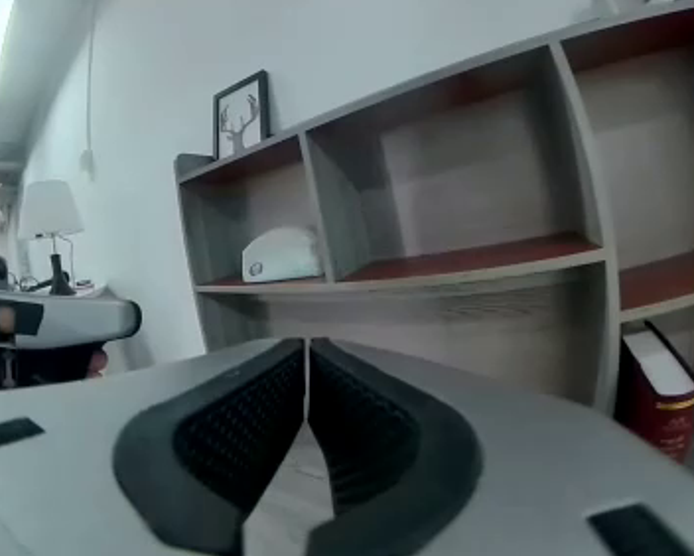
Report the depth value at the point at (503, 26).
about 30.3 cm
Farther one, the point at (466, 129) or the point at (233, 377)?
the point at (466, 129)
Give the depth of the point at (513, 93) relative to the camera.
about 33.3 cm
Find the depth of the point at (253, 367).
about 9.5 cm
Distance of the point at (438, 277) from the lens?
about 32.6 cm
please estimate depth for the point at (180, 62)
about 61.1 cm
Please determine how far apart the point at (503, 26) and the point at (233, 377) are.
about 50.6 cm
